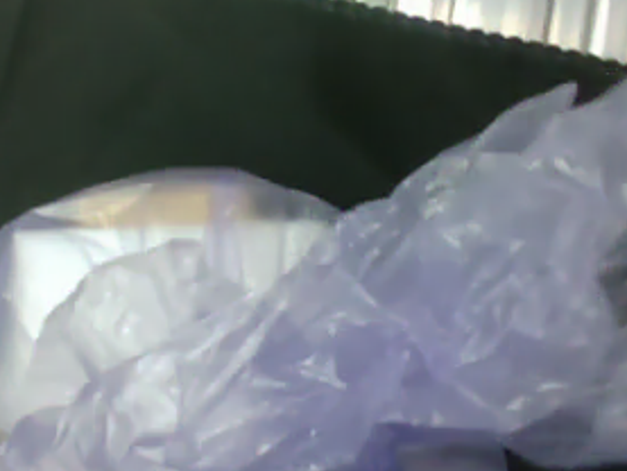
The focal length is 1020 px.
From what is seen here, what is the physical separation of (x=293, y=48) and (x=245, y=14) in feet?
0.078

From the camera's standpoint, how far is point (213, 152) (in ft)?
1.328

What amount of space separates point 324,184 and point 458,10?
91 millimetres

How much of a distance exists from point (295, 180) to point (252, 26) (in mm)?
65

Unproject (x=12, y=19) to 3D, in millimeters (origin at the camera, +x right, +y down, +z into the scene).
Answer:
(-120, -86, 398)

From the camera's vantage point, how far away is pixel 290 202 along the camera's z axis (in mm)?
326

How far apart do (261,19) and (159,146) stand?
6.6 cm

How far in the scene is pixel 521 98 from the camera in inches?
16.63

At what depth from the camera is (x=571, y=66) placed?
426 mm

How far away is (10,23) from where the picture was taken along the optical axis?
0.398 meters

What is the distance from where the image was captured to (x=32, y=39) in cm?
39.9

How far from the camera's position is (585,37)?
43.0 cm

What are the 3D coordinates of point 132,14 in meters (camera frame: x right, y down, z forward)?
(-0.073, -0.089, 0.405)

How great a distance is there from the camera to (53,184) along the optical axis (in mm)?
398

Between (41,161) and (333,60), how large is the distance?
0.407 ft

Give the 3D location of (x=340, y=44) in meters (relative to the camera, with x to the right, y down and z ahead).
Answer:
(0.011, -0.077, 0.414)

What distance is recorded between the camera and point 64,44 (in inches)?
15.76
